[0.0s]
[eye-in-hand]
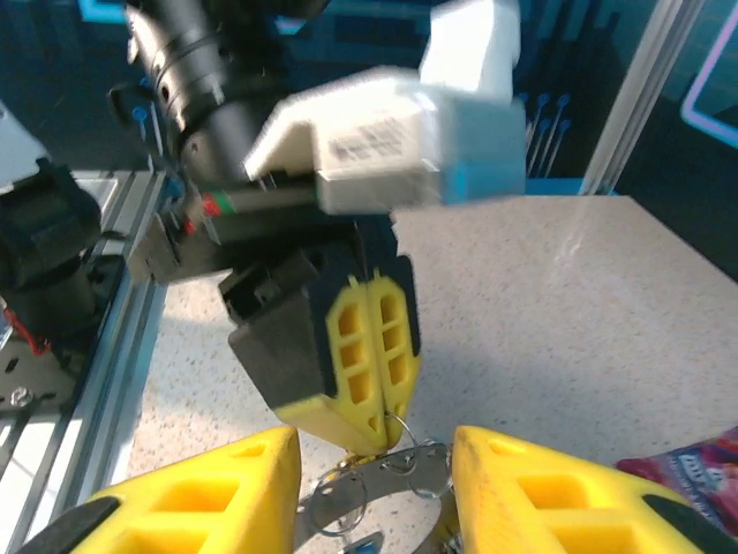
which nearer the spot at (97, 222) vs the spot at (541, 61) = the spot at (97, 222)
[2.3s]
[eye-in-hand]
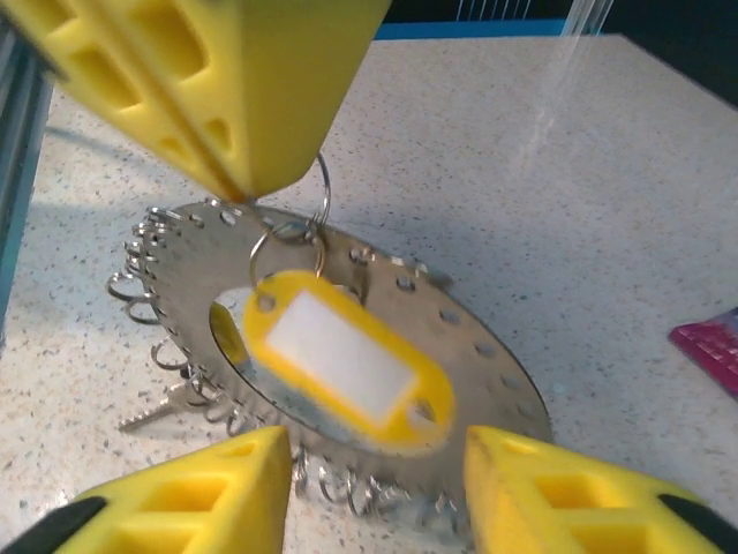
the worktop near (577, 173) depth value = 393 mm
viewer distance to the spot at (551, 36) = 667 mm
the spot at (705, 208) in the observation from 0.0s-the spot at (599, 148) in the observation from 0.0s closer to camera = the spot at (705, 208) in the observation from 0.0s
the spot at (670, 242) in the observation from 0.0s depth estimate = 653 mm
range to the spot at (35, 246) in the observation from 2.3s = 276 mm
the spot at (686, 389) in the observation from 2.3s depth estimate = 258 mm
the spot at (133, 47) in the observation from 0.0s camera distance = 179 mm
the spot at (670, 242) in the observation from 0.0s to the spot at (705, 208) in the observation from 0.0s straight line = 63 mm
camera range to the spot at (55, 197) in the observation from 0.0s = 331 mm
